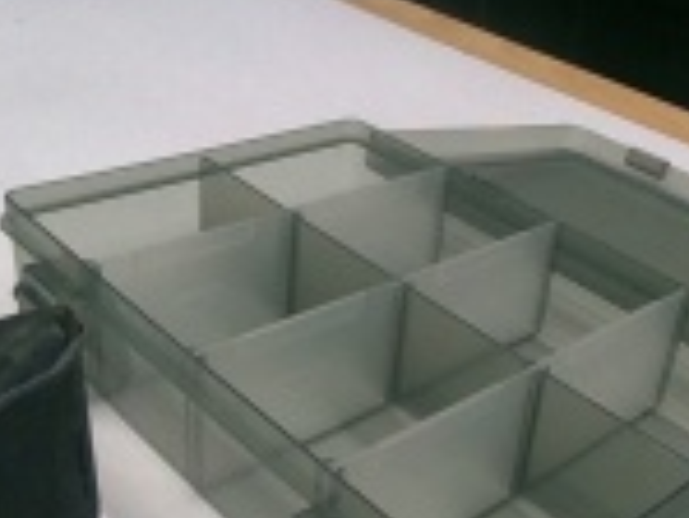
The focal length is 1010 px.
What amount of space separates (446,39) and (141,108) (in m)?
0.276

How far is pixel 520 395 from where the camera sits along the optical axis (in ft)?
0.770

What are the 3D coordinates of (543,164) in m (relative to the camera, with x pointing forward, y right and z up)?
(0.425, 0.086, 0.041)

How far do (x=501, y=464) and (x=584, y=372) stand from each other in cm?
3.4

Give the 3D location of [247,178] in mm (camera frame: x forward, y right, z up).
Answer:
(340, -31, 27)

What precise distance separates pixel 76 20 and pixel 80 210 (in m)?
0.299

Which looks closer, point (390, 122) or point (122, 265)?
point (122, 265)

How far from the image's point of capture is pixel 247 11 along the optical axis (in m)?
0.627

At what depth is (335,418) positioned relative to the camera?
271 mm

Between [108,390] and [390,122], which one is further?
[390,122]

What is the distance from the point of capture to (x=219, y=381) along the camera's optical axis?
22.4 cm

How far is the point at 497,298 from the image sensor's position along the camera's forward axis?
299 mm

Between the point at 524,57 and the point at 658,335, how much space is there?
0.425m

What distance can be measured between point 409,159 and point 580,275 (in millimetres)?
80

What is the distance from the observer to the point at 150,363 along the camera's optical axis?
0.248 metres

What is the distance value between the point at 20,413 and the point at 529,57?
62.4cm

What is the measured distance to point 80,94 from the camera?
0.479m

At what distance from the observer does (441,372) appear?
0.876 ft

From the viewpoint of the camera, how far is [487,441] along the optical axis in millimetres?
234

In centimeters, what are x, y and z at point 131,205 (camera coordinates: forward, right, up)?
(31.8, -6.3, 1.6)
